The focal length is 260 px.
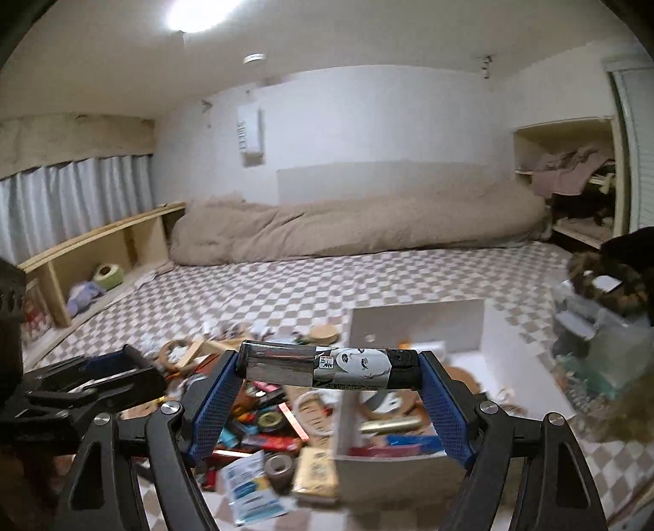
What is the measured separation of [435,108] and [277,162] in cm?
91.3

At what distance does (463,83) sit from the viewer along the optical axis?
42.61 inches

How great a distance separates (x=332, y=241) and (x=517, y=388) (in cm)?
90.5

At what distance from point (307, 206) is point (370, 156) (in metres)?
0.43

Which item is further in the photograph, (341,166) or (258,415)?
(341,166)

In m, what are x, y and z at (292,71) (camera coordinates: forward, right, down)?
(1.111, -0.184, -1.037)

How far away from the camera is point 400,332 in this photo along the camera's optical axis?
45.2 cm

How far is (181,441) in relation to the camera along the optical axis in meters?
0.06

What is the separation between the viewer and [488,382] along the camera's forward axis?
350 mm

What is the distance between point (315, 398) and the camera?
364mm

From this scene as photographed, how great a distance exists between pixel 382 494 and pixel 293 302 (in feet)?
1.92

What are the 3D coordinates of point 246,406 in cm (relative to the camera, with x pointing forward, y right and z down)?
(33.8, -12.2, 20.7)

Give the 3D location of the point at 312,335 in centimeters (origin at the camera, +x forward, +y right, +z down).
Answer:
(54.0, -3.1, 14.6)

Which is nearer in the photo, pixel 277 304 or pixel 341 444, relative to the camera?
pixel 341 444

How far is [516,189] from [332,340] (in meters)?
1.19

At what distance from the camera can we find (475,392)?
1.014 ft

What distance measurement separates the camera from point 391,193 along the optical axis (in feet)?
4.18

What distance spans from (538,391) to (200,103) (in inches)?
70.71

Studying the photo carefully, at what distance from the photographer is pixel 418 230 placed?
1043 millimetres

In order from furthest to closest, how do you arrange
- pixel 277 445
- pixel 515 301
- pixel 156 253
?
pixel 156 253, pixel 515 301, pixel 277 445

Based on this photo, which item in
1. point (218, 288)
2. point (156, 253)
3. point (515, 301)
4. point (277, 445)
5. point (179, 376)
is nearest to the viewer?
point (277, 445)

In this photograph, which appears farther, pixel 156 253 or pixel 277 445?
pixel 156 253

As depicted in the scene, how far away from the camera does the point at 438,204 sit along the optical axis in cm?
108.4
